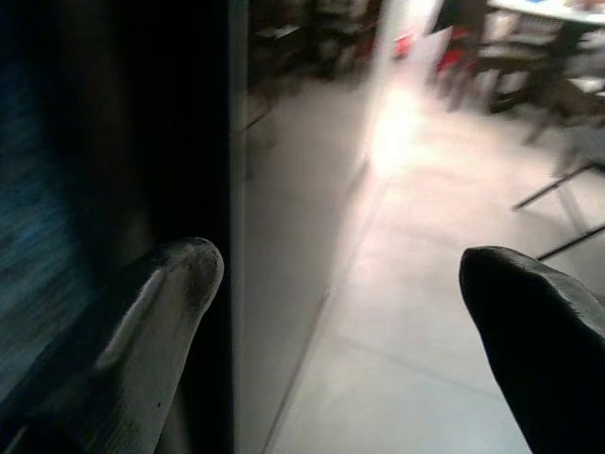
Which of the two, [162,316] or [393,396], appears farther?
[393,396]

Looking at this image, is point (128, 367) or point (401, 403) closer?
point (128, 367)

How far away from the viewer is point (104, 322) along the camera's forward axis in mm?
63

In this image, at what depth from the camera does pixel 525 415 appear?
76 millimetres

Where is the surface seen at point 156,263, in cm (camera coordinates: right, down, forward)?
(-2.9, 0.8, 7.7)

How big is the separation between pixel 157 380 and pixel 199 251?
0.102 ft

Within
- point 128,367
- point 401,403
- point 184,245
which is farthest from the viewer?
point 401,403

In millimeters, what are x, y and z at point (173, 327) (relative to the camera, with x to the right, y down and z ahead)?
(-26, 21, 78)

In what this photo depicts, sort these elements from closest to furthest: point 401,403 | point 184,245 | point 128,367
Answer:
point 128,367 < point 184,245 < point 401,403

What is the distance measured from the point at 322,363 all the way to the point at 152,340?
0.907m

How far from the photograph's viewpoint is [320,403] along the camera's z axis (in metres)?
0.845

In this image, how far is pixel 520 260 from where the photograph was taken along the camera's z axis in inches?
3.30

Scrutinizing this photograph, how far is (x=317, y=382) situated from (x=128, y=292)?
888mm

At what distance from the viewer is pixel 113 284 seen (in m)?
0.071

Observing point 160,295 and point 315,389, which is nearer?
point 160,295

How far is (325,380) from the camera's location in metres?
0.883

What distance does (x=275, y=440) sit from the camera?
2.592 ft

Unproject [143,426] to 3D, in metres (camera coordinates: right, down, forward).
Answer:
(-0.027, 0.035, 0.067)

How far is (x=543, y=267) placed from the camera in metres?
0.080

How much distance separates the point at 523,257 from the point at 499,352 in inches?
0.86

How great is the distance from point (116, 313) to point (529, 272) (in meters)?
0.079

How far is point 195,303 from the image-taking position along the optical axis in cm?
9.1

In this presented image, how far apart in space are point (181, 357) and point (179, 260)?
0.022 meters
